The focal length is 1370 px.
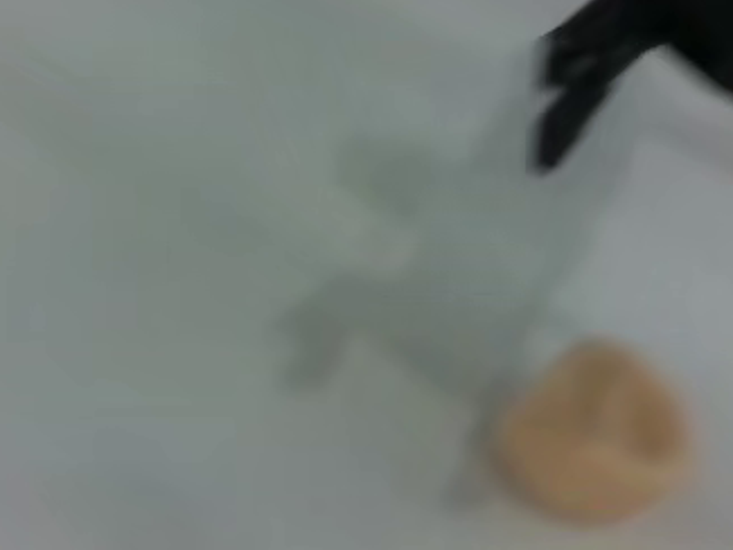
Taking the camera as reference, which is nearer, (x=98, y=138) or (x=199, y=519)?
(x=199, y=519)

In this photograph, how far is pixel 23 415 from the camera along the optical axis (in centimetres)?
40.6

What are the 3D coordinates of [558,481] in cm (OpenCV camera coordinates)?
(6.0, 6.6, 44.4)

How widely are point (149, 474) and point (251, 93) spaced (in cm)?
22.9

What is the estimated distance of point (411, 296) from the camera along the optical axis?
52.0 cm

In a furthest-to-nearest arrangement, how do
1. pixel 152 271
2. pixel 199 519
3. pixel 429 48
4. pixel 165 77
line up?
pixel 429 48, pixel 165 77, pixel 152 271, pixel 199 519

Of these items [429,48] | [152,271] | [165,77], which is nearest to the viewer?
[152,271]

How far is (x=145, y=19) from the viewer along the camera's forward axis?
60.4 cm

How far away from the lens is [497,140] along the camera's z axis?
0.63 metres

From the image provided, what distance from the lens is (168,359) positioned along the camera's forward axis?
0.45m

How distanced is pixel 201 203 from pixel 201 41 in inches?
4.68

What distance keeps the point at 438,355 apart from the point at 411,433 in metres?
0.05

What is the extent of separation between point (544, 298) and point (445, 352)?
0.07 metres

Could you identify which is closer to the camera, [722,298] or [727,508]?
[727,508]

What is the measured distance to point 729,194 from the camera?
0.66 metres

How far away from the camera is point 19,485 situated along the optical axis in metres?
0.39

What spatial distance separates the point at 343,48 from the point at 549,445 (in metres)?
0.27

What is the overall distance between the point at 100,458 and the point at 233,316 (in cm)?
8.8

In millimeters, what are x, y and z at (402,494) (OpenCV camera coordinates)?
(11, 70, 438)

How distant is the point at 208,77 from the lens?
0.59 meters

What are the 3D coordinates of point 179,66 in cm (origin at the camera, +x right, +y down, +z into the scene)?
(-8.0, -9.0, 58.5)

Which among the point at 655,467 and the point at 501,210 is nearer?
the point at 655,467

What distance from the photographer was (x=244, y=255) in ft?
1.65
